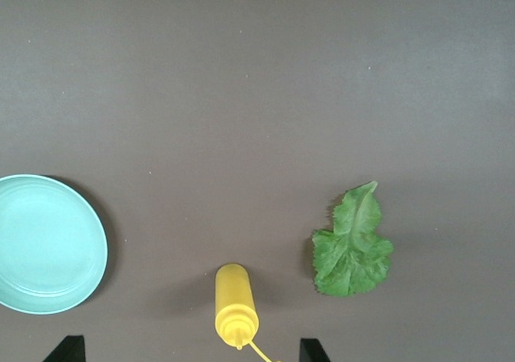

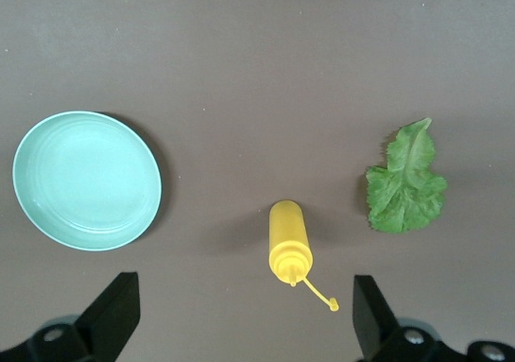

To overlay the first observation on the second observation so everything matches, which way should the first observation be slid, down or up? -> up
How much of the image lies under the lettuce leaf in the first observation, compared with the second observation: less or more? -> less
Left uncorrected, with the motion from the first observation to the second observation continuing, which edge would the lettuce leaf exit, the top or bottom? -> top
